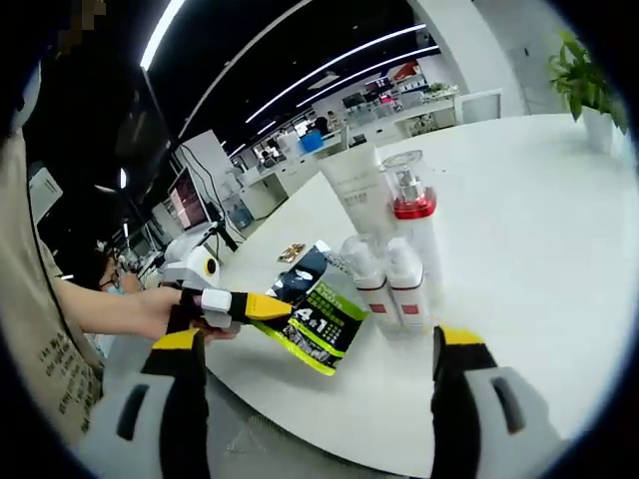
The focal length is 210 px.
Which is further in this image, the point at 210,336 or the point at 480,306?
the point at 210,336

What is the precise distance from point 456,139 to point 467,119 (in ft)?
1.18

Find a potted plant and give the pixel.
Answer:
(581, 62)

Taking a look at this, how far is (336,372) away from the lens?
200 millimetres

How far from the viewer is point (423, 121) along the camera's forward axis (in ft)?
11.67

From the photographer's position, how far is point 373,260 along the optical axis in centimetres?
16.9

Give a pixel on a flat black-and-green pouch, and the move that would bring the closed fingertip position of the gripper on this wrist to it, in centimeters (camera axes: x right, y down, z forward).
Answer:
(321, 311), offset (-0.7, 2.3, 8.5)

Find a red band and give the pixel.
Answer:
[411, 205]

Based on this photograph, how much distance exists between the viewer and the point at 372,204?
0.628ft

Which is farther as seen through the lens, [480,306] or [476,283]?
[476,283]

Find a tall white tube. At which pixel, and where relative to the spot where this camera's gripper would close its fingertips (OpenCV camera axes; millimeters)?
(354, 184), offset (23, -106, 62)

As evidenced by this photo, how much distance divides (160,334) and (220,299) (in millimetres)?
111

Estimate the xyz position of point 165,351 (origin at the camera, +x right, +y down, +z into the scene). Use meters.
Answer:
(-0.073, 0.055, 0.069)

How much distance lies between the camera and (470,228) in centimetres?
26.6

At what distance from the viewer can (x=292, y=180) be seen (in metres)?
3.01

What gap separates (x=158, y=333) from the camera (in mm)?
182

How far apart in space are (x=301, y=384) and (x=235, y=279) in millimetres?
402

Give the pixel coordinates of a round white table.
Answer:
[539,200]

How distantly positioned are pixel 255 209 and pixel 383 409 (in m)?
3.98

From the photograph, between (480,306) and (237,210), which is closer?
(480,306)

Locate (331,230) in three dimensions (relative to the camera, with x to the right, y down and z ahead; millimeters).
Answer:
(33, -19, 498)

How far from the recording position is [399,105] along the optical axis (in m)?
3.67
